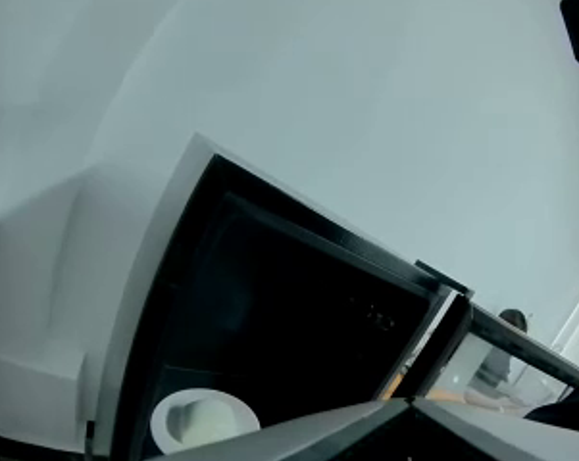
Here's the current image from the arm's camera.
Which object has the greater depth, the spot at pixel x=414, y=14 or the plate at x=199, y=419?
It's the spot at pixel x=414, y=14.
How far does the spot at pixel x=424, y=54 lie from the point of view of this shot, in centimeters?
Roughly 73.7 centimeters from the viewpoint.
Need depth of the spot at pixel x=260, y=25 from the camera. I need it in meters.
0.606 meters or so.
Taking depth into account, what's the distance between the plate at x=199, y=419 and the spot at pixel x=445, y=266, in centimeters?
My estimate is 107.4 centimeters.
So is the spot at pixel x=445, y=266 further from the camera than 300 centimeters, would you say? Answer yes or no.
No
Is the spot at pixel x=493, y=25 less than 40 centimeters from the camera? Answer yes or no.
No
